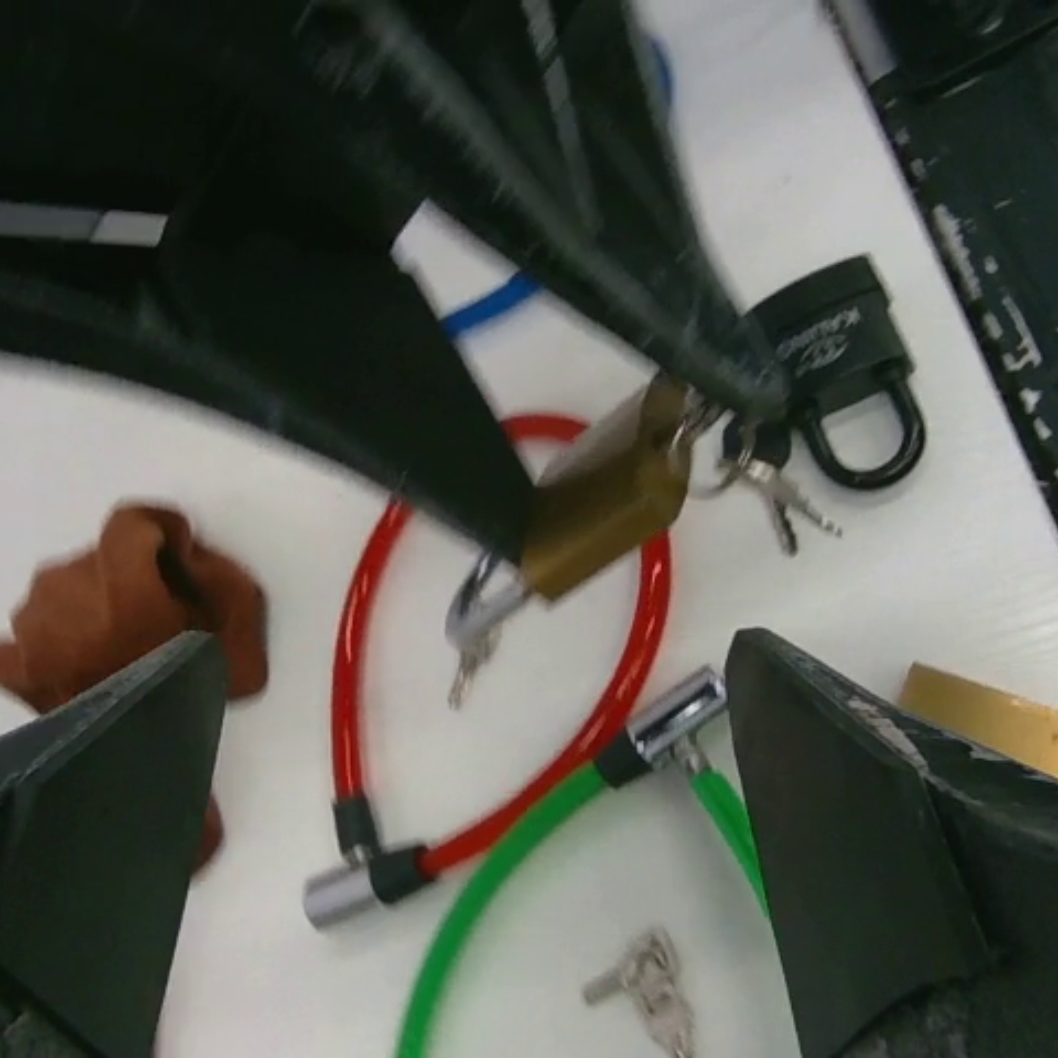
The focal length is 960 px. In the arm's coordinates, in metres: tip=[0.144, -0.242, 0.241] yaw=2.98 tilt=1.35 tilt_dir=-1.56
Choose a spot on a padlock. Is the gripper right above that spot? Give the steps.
Padlock: pixel (840, 351)
Going straight down, the gripper lands at: (895, 805)
Error right in the picture ≈ 0.014 m, ignoring height (the point only appears left of the landing spot because of the viewpoint)
Error up in the picture ≈ 0.161 m
Picture right, in the arm's axes = (cos(yaw), sin(yaw)) = (cos(2.98), sin(2.98)) = (-0.987, 0.161)
Picture up, in the arm's axes = (-sin(yaw), cos(yaw)) = (-0.161, -0.987)
Move = error right * picture right + error up * picture up = 0.014 * (-0.987, 0.161) + 0.161 * (-0.161, -0.987) = (-0.040, -0.157) m
Goal = tip + move = (0.144, -0.242) + (-0.040, -0.157) = (0.104, -0.399) m
Distance to move = sqrt((-0.040)^2 + (-0.157)^2) = 0.162 m
Lined up (within 0.02 m)? 0.162 >= 0.02, so no
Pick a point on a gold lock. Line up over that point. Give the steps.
Gold lock: pixel (613, 483)
Going straight down, the gripper lands at: (895, 805)
Error right in the picture ≈ 0.020 m, ignoring height (the point only appears left of the landing spot because of the viewpoint)
Error up in the picture ≈ 0.029 m
Picture right, in the arm's axes = (cos(yaw), sin(yaw)) = (cos(2.98), sin(2.98)) = (-0.987, 0.161)
Picture up, in the arm's axes = (-sin(yaw), cos(yaw)) = (-0.161, -0.987)
Move = error right * picture right + error up * picture up = 0.020 * (-0.987, 0.161) + 0.029 * (-0.161, -0.987) = (-0.024, -0.025) m
Goal = tip + move = (0.144, -0.242) + (-0.024, -0.025) = (0.120, -0.267) m
Distance to move = sqrt((-0.024)^2 + (-0.025)^2) = 0.035 m
Already lined up (within 0.02 m)? 0.035 >= 0.02, so no
